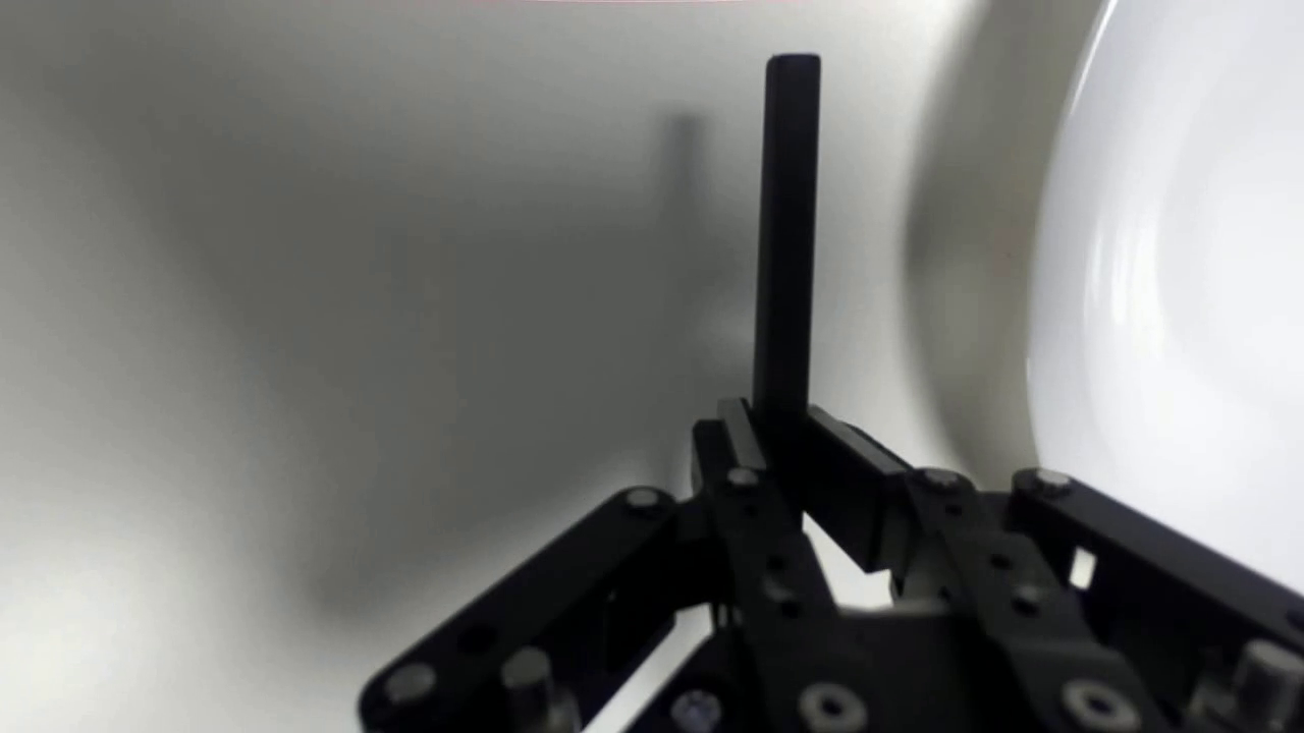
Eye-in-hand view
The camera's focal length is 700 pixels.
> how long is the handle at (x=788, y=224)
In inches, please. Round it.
around 3 inches
